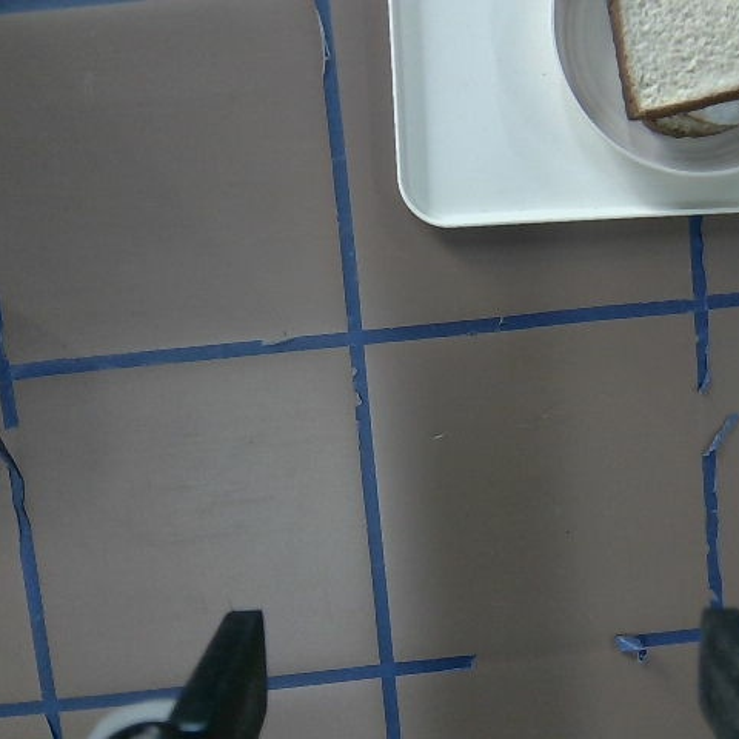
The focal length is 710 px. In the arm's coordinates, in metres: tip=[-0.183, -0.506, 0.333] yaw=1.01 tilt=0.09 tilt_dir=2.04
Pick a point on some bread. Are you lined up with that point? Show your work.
Bread: pixel (712, 46)
Going straight down, the gripper lands at: (421, 437)
Gap right in the image: about 0.183 m
Gap up in the image: about 0.243 m
Image right, in the arm's axes = (cos(yaw), sin(yaw)) = (cos(1.01), sin(1.01)) = (0.532, 0.847)
Image up, in the arm's axes = (-sin(yaw), cos(yaw)) = (-0.847, 0.532)
Move = gap right * image right + gap up * image up = 0.183 * (0.532, 0.847) + 0.243 * (-0.847, 0.532) = (-0.108, 0.284) m
New position = tip + move = (-0.183, -0.506) + (-0.108, 0.284) = (-0.291, -0.222) m
Length of the move = sqrt((-0.108)^2 + 0.284^2) = 0.304 m
Lined up (within 0.02 m)? 0.304 >= 0.02, so no
